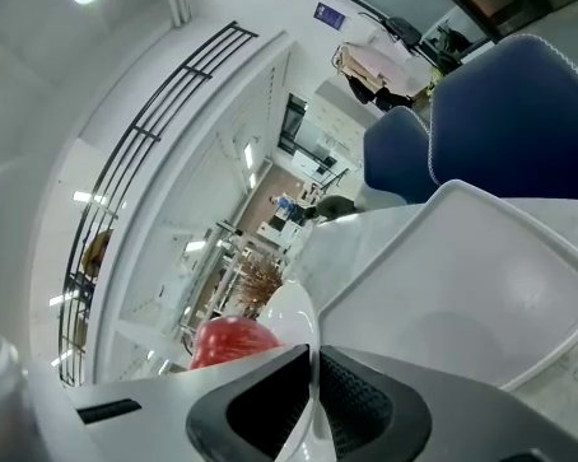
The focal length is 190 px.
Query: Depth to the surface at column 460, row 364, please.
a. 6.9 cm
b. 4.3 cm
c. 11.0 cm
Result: c
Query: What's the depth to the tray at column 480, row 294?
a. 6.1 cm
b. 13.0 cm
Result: b
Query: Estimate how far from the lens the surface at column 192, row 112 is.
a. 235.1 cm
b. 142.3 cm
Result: a
